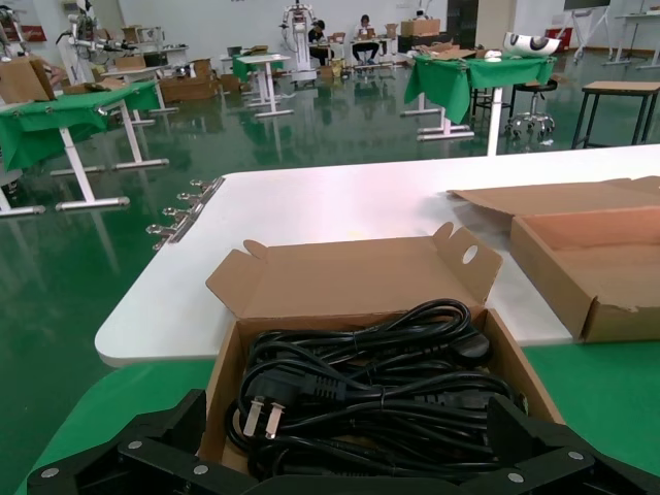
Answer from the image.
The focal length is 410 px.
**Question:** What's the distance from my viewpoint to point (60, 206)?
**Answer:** Roughly 290.1 centimetres from the viewpoint.

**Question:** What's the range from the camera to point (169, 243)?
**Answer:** Roughly 62.6 centimetres.

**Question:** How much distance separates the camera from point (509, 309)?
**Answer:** I'd estimate 42.1 centimetres.

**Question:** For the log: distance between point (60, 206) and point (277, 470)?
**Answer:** The distance is about 327.7 centimetres.

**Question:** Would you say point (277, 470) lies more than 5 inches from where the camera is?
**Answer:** Yes.

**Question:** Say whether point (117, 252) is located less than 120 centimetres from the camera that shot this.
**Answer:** No.

